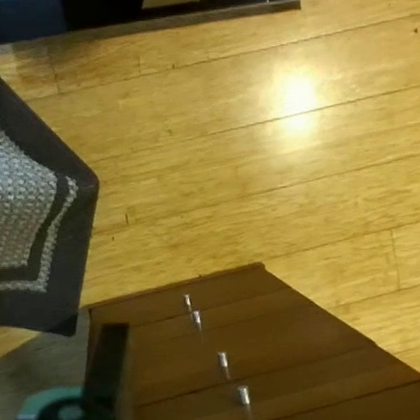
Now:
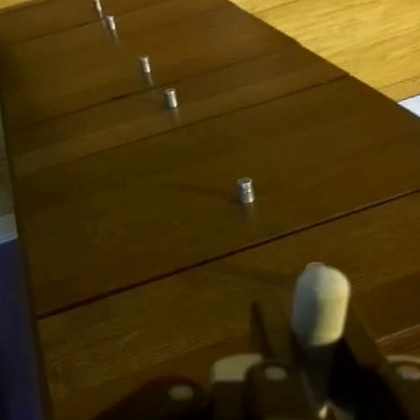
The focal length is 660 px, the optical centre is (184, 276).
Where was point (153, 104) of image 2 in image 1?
[226, 400]
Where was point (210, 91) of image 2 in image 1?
[284, 388]
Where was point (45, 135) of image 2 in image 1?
out of view
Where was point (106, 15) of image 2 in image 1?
[193, 310]
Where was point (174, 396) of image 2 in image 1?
on the gripper
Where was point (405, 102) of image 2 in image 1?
out of view
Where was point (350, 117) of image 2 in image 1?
out of view
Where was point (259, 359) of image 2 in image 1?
on the gripper
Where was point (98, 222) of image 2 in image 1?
out of view
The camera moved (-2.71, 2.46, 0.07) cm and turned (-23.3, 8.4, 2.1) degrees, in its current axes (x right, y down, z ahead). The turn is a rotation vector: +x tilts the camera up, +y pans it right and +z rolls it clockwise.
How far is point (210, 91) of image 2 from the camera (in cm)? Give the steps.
Same point in image 1: (284, 388)
Lens distortion: small
Without the rotation = (284, 388) rotated by (23.3, -8.4, -2.1) degrees = (185, 113)
Disparity in x = 185 - 210 = -25 px
Pixels from centre = 185 - 184 = 1 px
Depth = (focal length * move right - pixels from centre * move ahead) / disparity = (660 * (-2.71) - 1 * 0.07) / (-25) = (-1788.6 - 0.07) / (-25) = -1788.67 / (-25) = 71.5 cm
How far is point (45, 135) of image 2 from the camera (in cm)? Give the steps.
Same point in image 1: out of view, so can't triangulate
Estimated depth ≈ 71.2 cm
